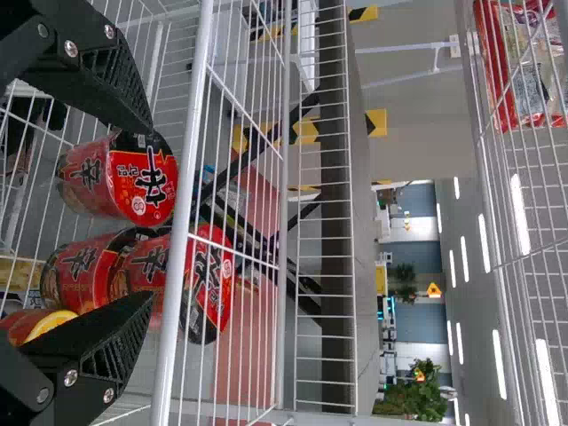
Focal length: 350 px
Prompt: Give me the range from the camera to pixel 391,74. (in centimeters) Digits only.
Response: 166

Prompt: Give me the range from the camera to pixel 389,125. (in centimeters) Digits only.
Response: 167

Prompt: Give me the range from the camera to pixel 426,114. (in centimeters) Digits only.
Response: 164

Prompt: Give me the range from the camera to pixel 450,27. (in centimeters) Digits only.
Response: 162

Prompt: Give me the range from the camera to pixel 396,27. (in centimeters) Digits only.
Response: 171

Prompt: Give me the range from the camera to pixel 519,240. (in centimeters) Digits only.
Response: 42

